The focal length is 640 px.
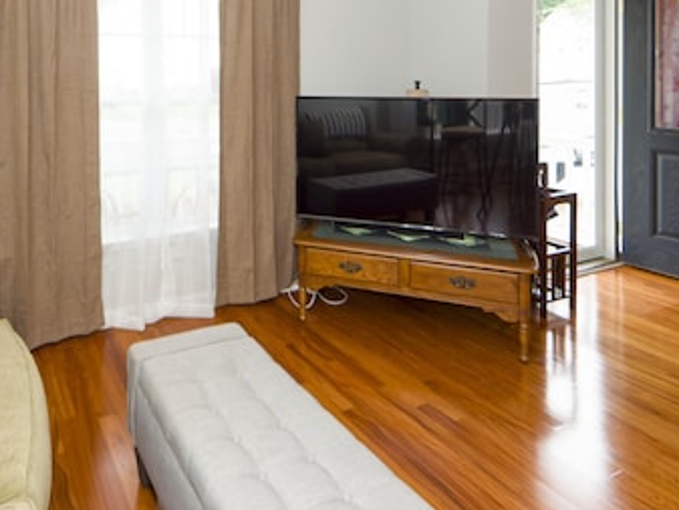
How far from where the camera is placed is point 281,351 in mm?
3295

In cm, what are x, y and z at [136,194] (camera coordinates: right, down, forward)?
(-112, -33, 340)

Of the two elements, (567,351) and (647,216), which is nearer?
(567,351)

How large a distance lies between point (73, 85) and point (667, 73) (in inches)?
146

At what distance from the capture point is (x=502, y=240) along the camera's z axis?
3.64 metres

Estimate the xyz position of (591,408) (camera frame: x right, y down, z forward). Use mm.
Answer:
(997, 610, 2877)

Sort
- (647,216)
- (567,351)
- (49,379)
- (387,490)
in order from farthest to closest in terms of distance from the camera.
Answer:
1. (647,216)
2. (567,351)
3. (49,379)
4. (387,490)

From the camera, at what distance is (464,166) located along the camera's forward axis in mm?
3448

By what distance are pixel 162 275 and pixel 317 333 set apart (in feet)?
3.06

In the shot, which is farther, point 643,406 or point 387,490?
point 643,406

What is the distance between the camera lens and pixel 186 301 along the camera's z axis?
3677mm

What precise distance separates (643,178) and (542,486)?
2.96m

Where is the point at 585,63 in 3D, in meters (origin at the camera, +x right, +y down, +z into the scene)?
(1.67, -1.34, 4.69)

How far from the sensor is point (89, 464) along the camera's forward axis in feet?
7.37

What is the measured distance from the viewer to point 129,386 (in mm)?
2132

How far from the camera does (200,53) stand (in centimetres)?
344

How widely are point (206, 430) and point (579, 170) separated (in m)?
3.91

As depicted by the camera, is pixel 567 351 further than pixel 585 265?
No

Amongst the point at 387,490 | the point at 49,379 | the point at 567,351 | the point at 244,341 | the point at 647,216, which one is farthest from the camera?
the point at 647,216

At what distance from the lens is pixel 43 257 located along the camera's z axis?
3106 mm

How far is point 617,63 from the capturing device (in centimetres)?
470

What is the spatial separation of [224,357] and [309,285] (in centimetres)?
157

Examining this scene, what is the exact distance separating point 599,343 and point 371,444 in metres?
1.59
